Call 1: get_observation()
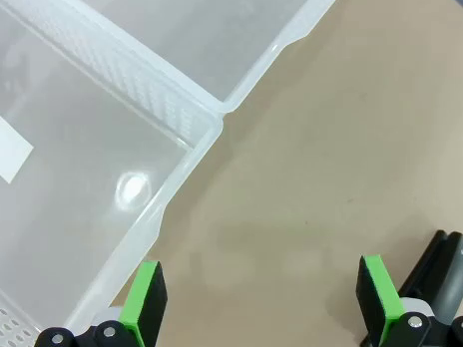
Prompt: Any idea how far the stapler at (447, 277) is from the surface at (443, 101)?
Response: 6.3 inches

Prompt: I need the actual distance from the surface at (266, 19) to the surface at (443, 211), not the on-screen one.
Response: 8.8 inches

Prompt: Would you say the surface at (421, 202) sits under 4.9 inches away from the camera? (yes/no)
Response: no

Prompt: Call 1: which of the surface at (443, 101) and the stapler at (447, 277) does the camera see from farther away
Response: the surface at (443, 101)

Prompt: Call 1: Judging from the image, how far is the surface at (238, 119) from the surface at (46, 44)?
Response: 6.8 inches

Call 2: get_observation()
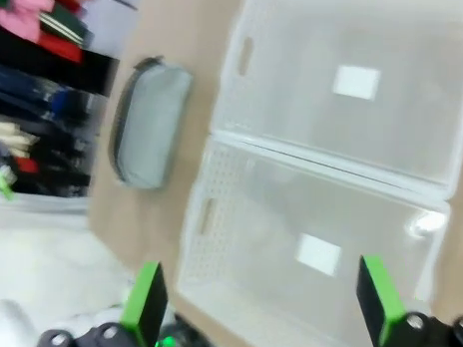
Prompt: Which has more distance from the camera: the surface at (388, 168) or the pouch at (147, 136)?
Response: the pouch at (147, 136)

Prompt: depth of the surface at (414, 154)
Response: 13.6 inches

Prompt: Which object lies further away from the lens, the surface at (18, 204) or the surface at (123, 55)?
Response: the surface at (18, 204)

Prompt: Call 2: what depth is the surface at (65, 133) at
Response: 116.2 inches

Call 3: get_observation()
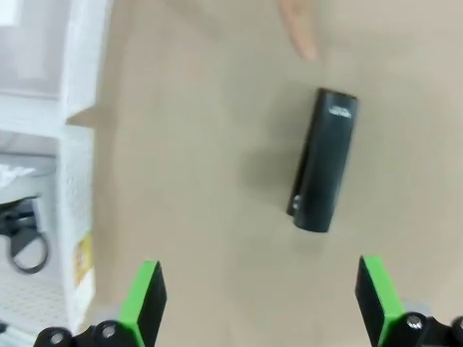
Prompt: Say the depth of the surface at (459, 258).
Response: 13.0 inches

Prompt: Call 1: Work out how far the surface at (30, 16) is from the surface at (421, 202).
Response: 14.3 inches

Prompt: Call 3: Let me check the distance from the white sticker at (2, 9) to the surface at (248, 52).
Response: 10.7 inches

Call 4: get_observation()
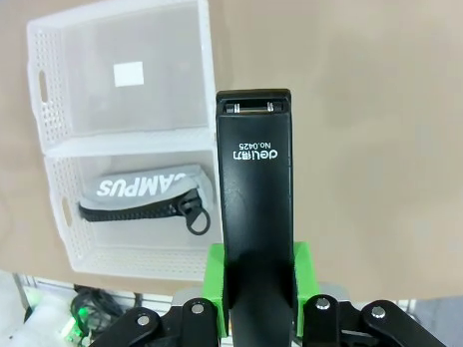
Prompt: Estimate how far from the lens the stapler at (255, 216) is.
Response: 4.9 inches

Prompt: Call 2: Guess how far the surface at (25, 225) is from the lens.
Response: 60.8 inches

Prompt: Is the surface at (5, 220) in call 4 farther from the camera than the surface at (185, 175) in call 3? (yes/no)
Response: yes

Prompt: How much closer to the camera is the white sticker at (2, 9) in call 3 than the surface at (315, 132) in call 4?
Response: 8.4 inches

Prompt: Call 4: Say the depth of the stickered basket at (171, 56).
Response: 20.4 inches

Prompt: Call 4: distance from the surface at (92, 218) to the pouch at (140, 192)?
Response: 3.4 inches

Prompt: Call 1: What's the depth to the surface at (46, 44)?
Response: 10.2 inches

